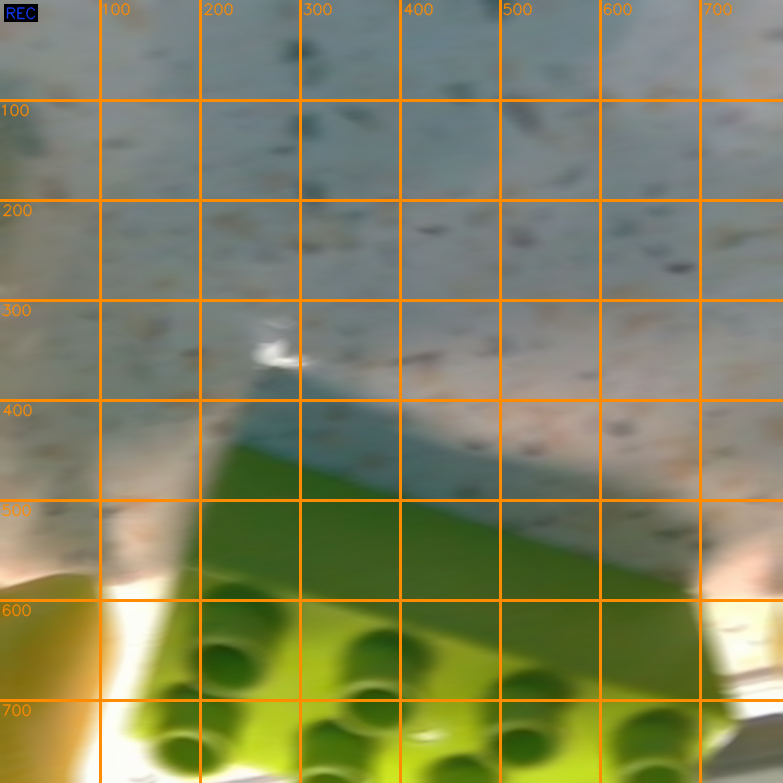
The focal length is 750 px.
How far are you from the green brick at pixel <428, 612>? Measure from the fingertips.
1.3 cm
